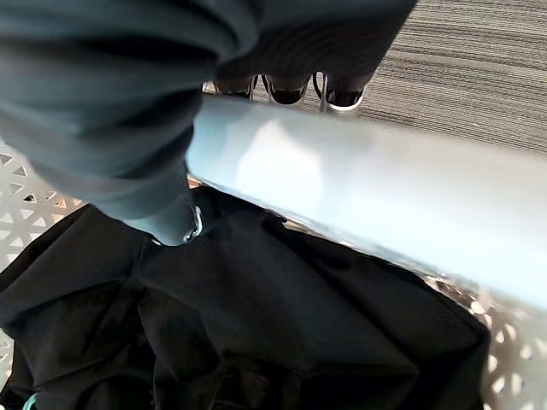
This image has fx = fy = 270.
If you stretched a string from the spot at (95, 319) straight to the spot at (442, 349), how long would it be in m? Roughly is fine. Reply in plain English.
0.18 meters or so.
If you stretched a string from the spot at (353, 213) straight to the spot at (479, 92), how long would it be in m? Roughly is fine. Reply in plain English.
0.60 meters or so.
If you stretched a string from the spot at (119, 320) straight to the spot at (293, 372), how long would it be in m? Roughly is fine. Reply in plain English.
0.11 meters or so.
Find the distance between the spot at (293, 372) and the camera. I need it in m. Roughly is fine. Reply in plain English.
Around 0.13 meters.
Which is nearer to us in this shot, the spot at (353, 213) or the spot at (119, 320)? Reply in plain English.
The spot at (353, 213) is the nearer one.
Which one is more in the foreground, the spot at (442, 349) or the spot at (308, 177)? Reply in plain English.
The spot at (308, 177) sits closer.
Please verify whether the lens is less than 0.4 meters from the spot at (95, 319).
yes
